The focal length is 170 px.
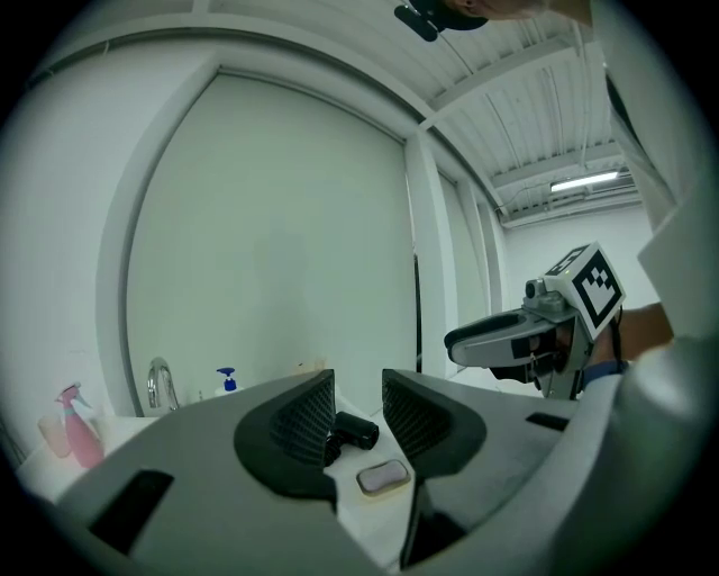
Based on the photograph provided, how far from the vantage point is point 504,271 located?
100.19 inches

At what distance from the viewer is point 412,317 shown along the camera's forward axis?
1133mm

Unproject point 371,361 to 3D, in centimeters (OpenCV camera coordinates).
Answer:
(7.1, 40.3, 89.7)

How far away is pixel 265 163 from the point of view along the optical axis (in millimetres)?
626

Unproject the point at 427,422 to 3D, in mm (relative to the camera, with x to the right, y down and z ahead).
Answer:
(30, 58, 59)

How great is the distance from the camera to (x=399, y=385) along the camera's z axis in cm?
8.7

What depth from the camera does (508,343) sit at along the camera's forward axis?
113 millimetres

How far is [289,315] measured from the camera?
0.666m

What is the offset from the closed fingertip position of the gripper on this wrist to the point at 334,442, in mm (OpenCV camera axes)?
(-66, 315, 213)

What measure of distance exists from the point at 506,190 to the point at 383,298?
3356 mm

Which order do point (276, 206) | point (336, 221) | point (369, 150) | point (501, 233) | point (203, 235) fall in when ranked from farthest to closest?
point (501, 233) → point (369, 150) → point (336, 221) → point (276, 206) → point (203, 235)

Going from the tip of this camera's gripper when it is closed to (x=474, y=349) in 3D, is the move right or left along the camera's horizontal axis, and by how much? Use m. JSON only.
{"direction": "right", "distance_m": 0.098}

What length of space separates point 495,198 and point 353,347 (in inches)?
134.46

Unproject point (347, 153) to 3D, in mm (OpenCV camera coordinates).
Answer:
(-67, -857, 910)

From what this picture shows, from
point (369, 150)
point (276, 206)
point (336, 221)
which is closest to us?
point (276, 206)

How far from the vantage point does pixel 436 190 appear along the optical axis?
3.967 feet

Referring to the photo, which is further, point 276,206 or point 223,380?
point 276,206

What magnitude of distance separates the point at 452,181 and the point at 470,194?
0.930 ft

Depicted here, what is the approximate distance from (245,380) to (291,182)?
2.886 ft

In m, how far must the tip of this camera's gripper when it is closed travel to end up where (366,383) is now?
0.892

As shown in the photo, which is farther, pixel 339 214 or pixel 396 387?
pixel 339 214

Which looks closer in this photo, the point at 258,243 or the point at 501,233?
the point at 258,243

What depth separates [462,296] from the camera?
5.265 ft

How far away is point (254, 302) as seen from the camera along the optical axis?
592 mm

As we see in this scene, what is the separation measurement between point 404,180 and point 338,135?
0.631 m

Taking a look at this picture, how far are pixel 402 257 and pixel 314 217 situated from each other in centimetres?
63.7

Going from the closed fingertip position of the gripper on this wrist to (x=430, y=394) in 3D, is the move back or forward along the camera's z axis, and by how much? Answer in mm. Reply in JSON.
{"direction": "back", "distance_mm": 44}
